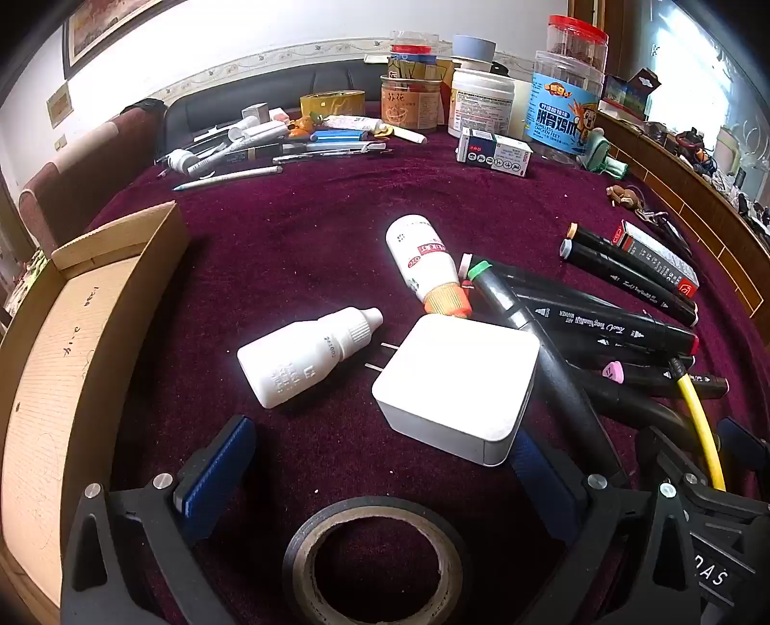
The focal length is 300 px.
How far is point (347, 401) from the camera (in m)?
0.120
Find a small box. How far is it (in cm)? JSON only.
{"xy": [495, 151], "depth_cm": 24.7}
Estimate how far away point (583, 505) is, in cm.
5.4
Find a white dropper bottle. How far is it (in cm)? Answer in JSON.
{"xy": [308, 358], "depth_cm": 10.8}
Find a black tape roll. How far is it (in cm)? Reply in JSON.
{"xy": [379, 552], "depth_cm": 8.3}
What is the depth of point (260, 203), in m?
0.221
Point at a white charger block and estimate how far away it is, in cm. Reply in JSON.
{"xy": [457, 384], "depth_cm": 8.9}
